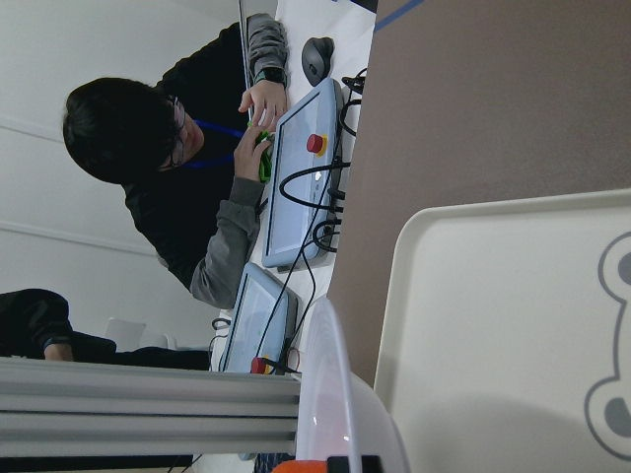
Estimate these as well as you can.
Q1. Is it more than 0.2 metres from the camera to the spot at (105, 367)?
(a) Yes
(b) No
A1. a

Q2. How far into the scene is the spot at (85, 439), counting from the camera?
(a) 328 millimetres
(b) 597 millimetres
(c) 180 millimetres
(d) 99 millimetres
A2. a

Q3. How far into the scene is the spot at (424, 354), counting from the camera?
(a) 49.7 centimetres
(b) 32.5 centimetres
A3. b

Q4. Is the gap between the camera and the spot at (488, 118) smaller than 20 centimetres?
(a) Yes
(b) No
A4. b

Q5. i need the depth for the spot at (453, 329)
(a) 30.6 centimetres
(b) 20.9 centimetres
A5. a

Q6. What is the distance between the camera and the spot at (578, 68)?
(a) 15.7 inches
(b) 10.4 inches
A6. b

